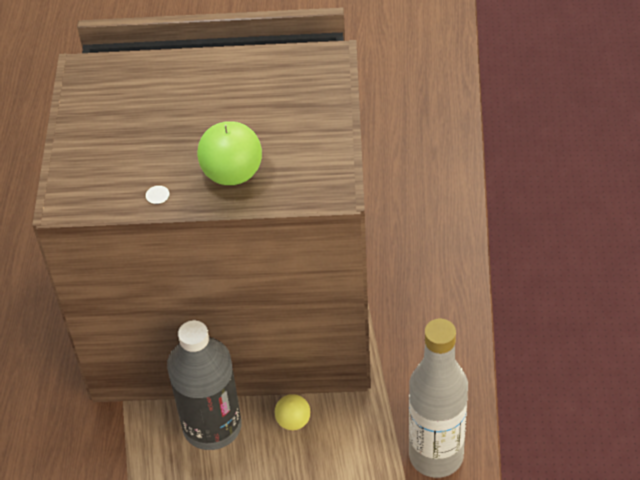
(1) How far away from the viewer does the ball at pixel column 292, row 412 sit, in m?
Solution: 1.5 meters
(2) the camera and the point at column 584, row 118 less than 6.3 meters apart? (yes/no)
Solution: yes
(3) distance from camera to the bottle at pixel column 437, row 404, in m?
Solution: 1.4 meters
(4) Work out which of the point at column 94, row 10 and the point at column 139, row 154 is closer to the camera.
Solution: the point at column 139, row 154
(5) From this vantage point, how far off is the coin at pixel column 157, row 195, in m?
Solution: 1.3 meters
(6) Could you estimate how far the point at column 262, row 394 is from the camera, in m?
Solution: 1.6 meters
